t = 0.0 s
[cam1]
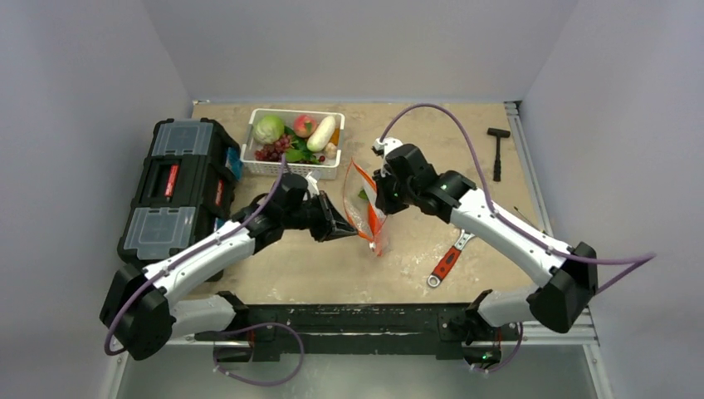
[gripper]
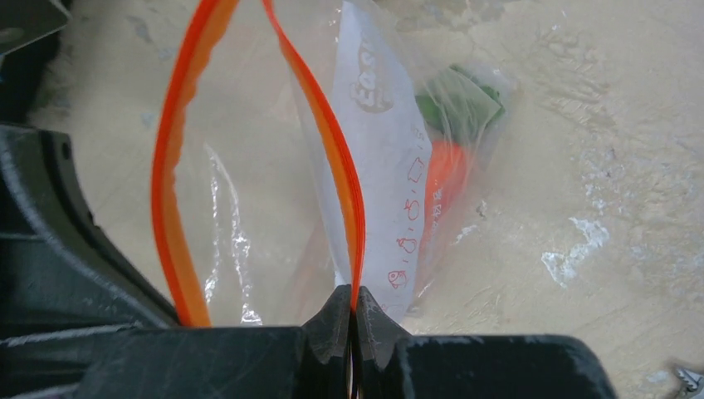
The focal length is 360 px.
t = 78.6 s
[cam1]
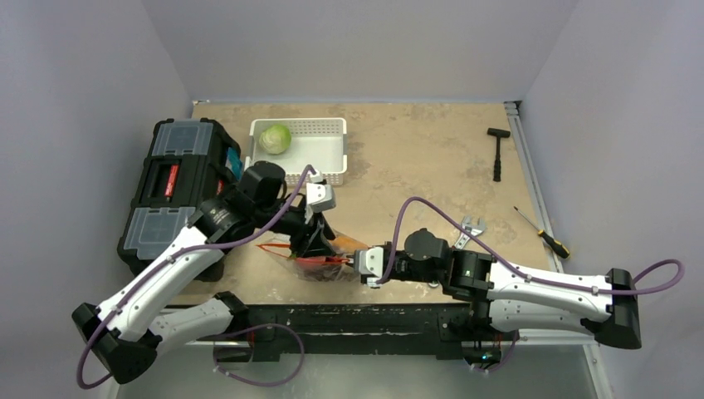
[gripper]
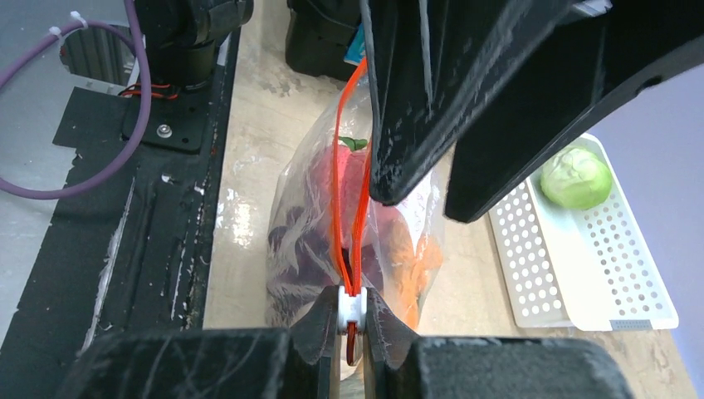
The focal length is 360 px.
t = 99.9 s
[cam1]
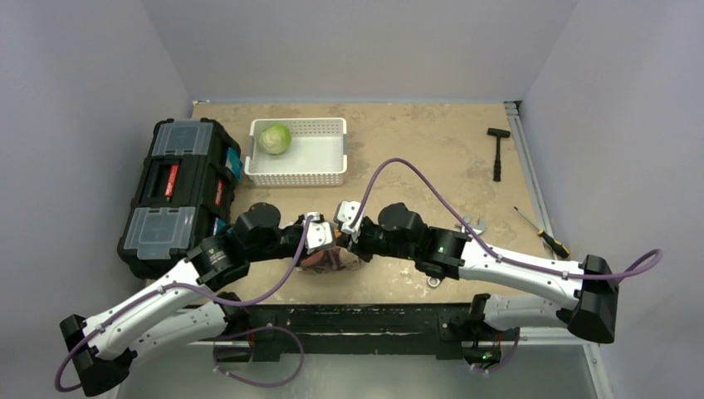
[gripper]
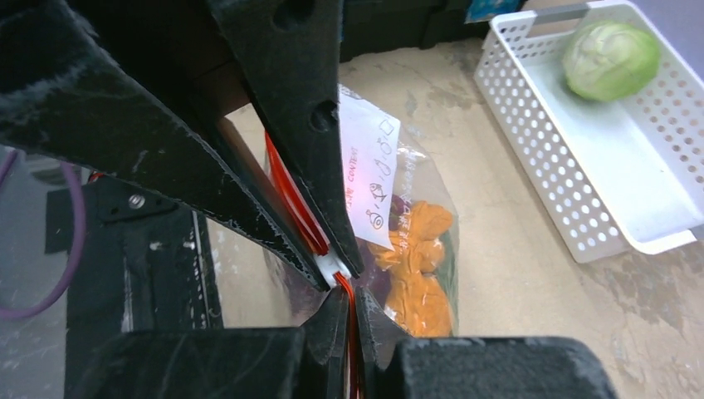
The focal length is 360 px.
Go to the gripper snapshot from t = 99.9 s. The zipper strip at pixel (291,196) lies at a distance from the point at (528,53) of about 0.48 m.
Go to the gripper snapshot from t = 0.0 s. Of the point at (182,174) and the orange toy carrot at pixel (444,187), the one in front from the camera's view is the orange toy carrot at pixel (444,187).
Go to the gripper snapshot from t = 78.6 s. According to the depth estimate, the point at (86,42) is 0.36 m from the camera.
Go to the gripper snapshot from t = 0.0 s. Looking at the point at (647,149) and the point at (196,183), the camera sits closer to the point at (647,149).
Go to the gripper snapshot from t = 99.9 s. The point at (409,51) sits 0.49 m from the camera.
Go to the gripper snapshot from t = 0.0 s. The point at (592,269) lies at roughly 0.29 m from the camera.
